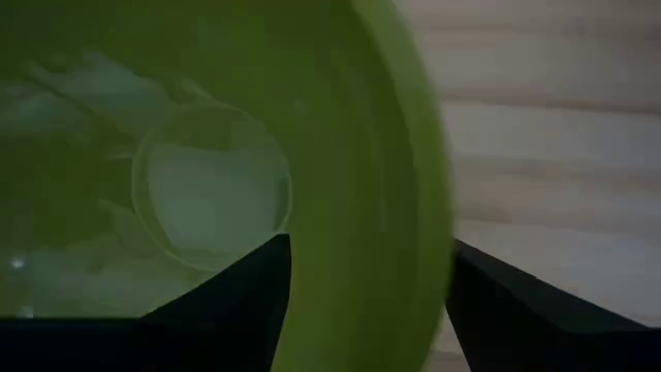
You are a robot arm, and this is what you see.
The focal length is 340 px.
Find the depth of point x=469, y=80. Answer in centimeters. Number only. 15.3
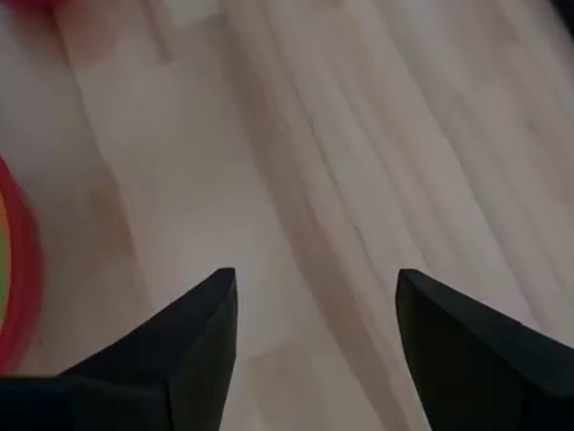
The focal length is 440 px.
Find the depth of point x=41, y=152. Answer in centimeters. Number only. 35.1
